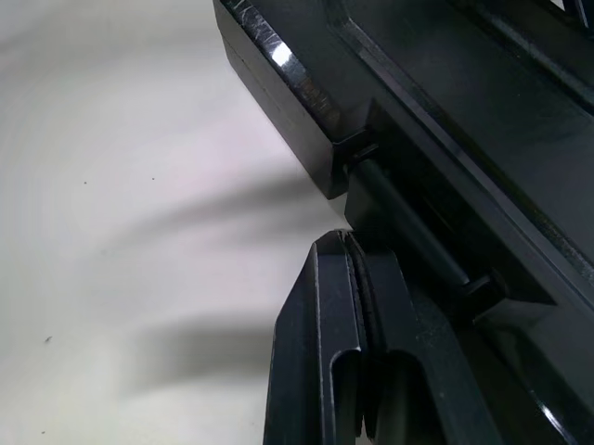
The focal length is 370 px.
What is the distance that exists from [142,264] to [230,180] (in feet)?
0.112

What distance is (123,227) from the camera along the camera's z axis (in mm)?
104

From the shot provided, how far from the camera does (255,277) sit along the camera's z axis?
9.7 centimetres

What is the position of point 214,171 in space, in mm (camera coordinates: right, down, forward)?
(-23, -15, 109)

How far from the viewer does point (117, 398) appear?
89 mm

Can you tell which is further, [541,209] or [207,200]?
[207,200]

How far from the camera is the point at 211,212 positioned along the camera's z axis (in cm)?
10.5

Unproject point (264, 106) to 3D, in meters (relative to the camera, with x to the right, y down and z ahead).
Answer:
(-0.009, -0.036, 0.113)

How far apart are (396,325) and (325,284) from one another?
0.014 meters

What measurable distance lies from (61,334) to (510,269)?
105 millimetres

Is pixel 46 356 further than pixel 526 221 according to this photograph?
Yes

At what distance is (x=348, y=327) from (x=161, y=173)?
76mm

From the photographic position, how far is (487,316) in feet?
0.220

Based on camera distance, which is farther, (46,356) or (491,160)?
(46,356)

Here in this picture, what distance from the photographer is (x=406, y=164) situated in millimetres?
75

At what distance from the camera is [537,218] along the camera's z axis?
2.44 inches

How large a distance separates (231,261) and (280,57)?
5.3 centimetres

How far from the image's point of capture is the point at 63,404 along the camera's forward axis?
88mm

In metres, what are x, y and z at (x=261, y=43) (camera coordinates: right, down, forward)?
(-0.007, -0.042, 0.086)

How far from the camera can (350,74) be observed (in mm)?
78

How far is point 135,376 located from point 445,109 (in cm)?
9.4
